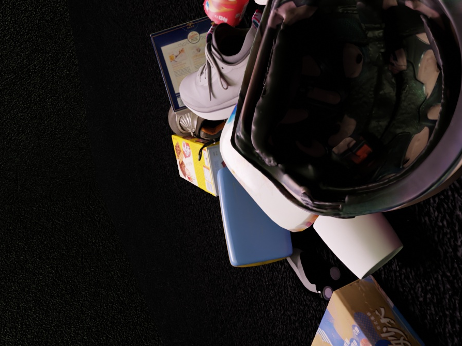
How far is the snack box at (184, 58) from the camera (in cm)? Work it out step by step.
Edge pixels: (163, 30), (186, 108)
Real size across the view ≈ 14.0 cm
Size in the image = √((186 - 163)² + (108 - 30)²) = 81 px
Focal length ≈ 470 px
Depth = focal length × real size / size in the image = 470 × 14.0 / 81 = 81.2 cm
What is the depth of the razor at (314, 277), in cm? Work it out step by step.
Edge pixels: (286, 258), (338, 288)
Real size across the view ≈ 9.8 cm
Size in the image = √((338 - 286)² + (288 - 258)²) = 60 px
Depth = focal length × real size / size in the image = 470 × 9.8 / 60 = 76.8 cm
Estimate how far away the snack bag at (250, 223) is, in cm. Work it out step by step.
Edge pixels: (225, 167), (243, 266)
Real size across the view ≈ 17.3 cm
Size in the image = √((243 - 225)² + (266 - 167)²) = 101 px
Depth = focal length × real size / size in the image = 470 × 17.3 / 101 = 80.5 cm
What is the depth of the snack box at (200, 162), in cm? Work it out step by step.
Edge pixels: (216, 141), (216, 196)
Real size across the view ≈ 12.4 cm
Size in the image = 196 - 141 = 55 px
Depth = focal length × real size / size in the image = 470 × 12.4 / 55 = 106.0 cm
